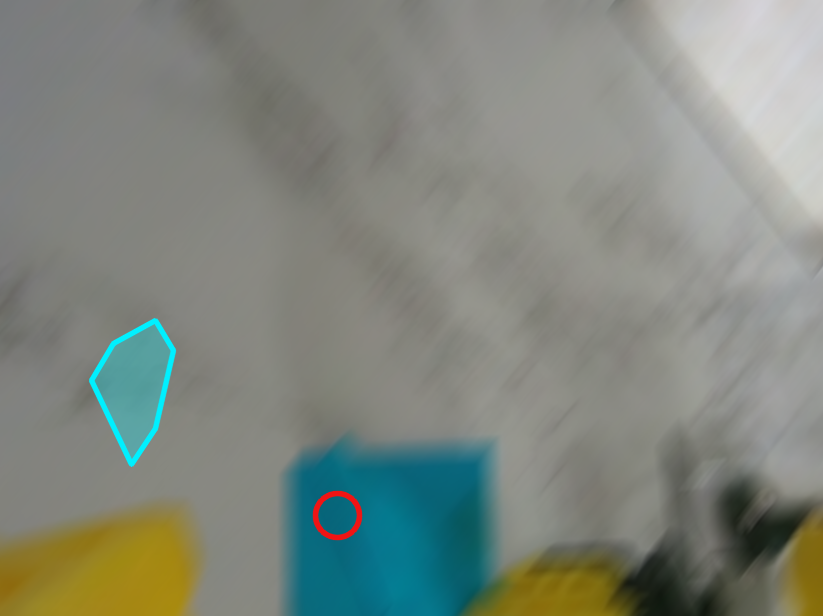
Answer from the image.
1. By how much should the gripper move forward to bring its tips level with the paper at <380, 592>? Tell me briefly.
85 mm in the pointing direction.
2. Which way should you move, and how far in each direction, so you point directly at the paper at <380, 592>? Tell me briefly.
Approximately 42 mm to the left and 117 mm down.
